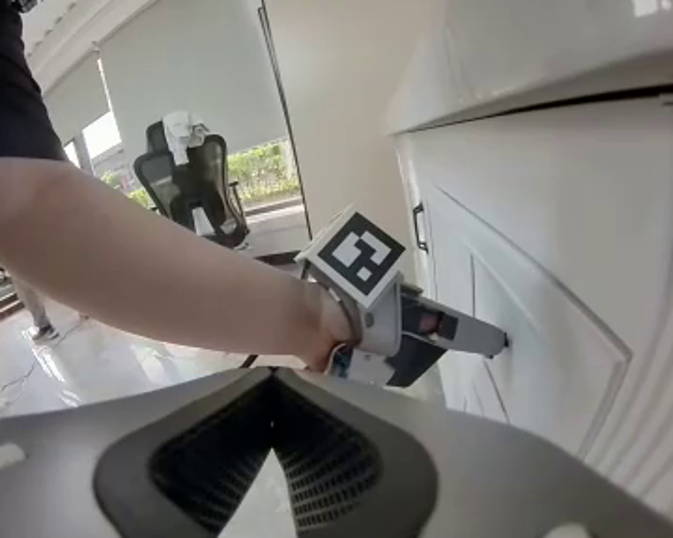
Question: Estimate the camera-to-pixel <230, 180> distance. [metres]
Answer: 2.22 m

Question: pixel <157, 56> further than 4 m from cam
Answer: No

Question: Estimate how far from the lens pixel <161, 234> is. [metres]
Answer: 0.18 m

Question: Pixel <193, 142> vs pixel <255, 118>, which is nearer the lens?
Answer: Pixel <193, 142>

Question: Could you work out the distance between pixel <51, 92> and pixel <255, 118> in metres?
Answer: 2.92 m

